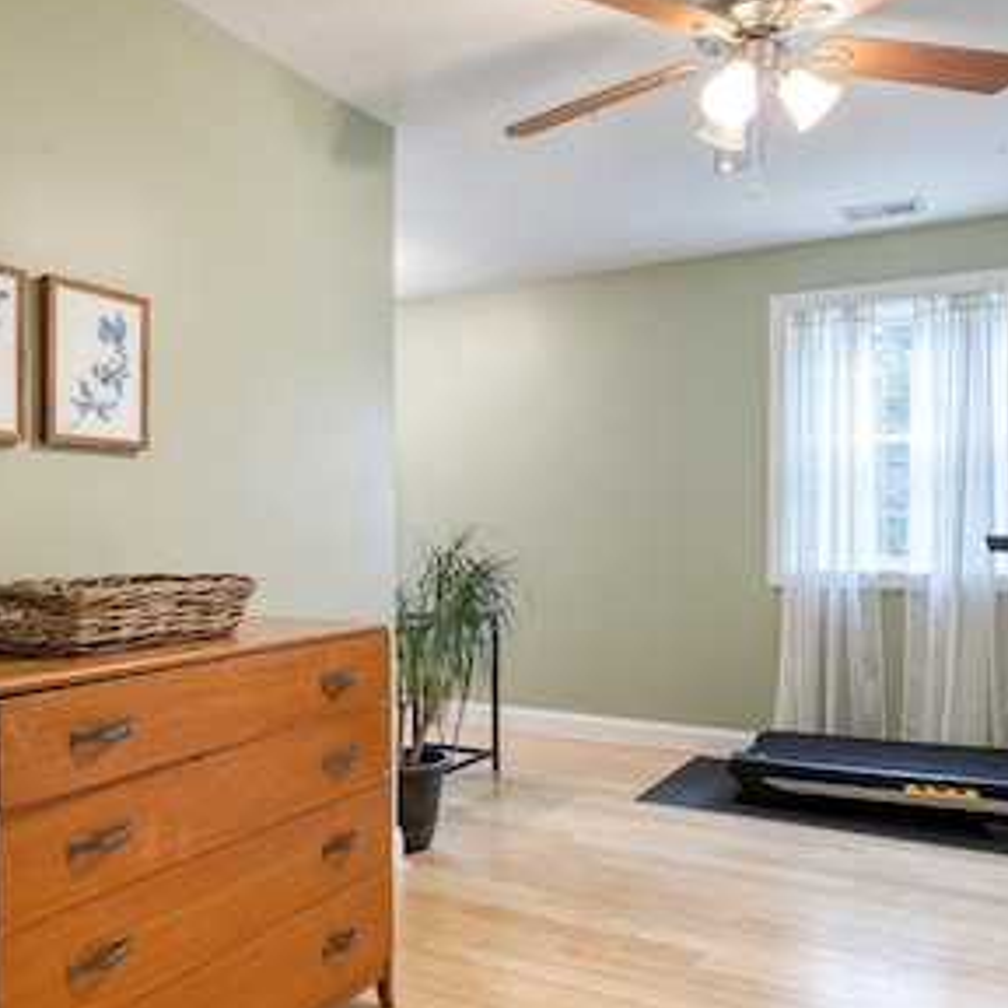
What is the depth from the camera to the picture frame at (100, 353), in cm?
231.2
